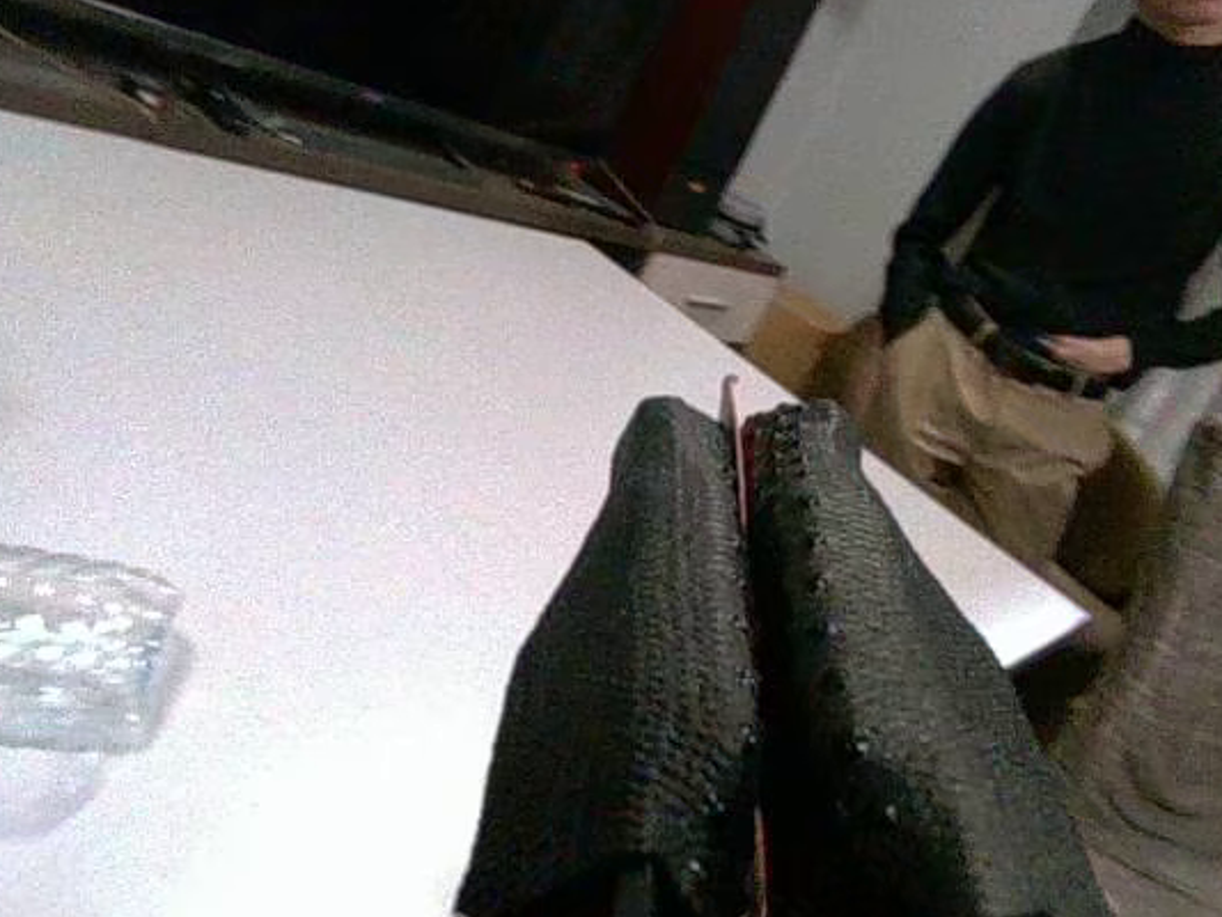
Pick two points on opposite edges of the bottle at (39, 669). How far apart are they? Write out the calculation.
Physical span ≈ 5.0 cm
Opposite edges: (28, 745), (56, 554)
Span in the image = √((56 - 28)² + (745 - 554)²) = 193 px
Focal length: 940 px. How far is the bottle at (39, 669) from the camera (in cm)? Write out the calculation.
Distance from the camera = focal length × physical span / span in the image = 940 × 5.0 / 193 = 24.4 cm
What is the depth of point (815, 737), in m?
0.060
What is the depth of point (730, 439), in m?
0.094
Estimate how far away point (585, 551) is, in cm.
7.4
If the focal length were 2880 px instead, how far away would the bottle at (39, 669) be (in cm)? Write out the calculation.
Distance from the camera = focal length × physical span / span in the image = 2880 × 5.0 / 193 = 74.6 cm
